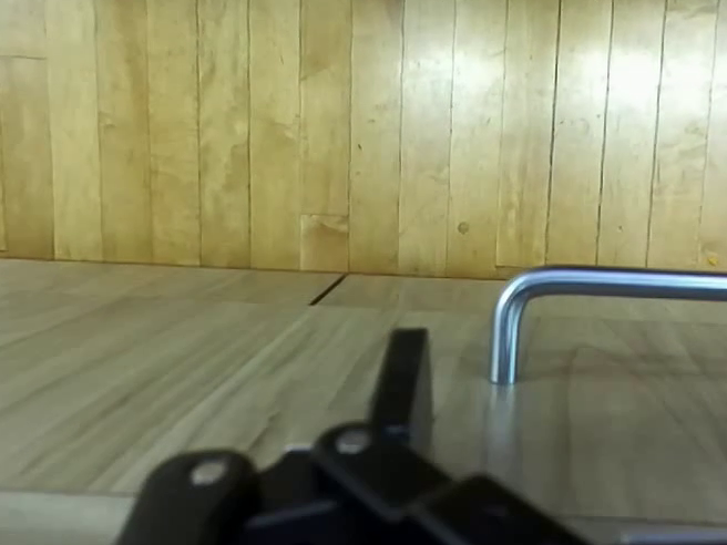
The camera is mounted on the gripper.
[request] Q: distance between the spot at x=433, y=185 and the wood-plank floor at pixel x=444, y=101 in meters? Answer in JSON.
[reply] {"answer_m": 0.095}
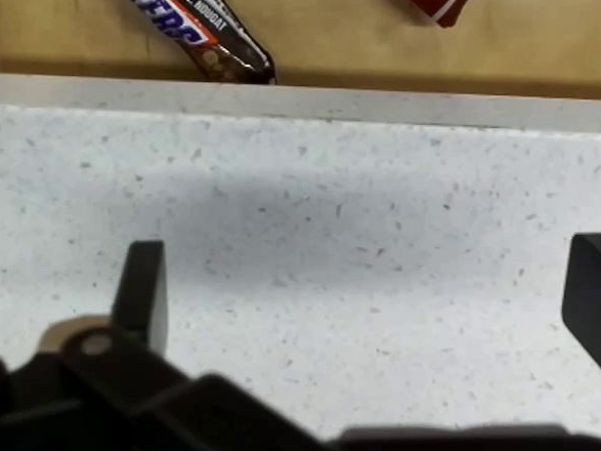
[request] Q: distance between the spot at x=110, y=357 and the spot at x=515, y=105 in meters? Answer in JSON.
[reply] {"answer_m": 0.167}
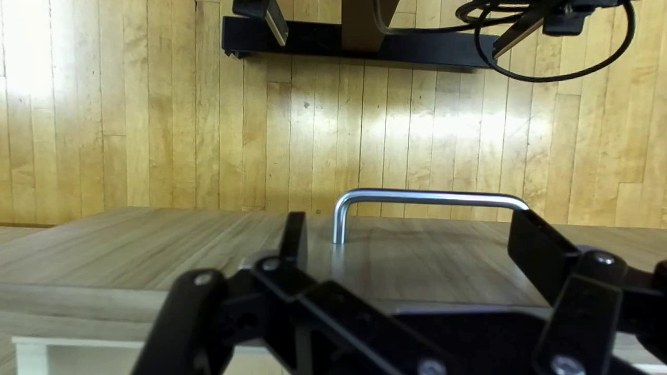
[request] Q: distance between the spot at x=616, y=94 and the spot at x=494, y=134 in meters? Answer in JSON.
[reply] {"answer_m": 0.296}
